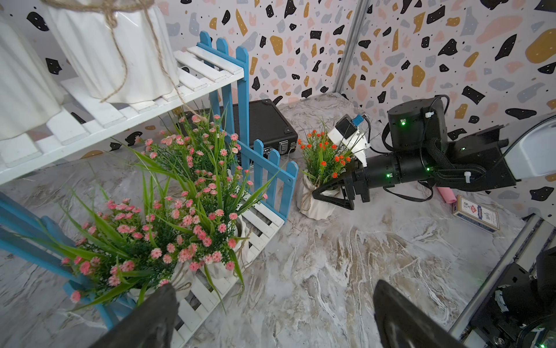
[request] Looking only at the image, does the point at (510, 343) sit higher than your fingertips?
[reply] No.
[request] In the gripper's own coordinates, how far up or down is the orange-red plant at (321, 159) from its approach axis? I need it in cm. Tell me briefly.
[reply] Shift 4 cm down.
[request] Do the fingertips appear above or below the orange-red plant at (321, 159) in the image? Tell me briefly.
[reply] The fingertips appear below the orange-red plant at (321, 159) in the image.
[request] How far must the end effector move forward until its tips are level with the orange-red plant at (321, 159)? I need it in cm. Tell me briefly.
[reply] 28 cm from the fingertips.
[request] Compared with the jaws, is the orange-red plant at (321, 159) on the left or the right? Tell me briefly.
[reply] Right, I think.
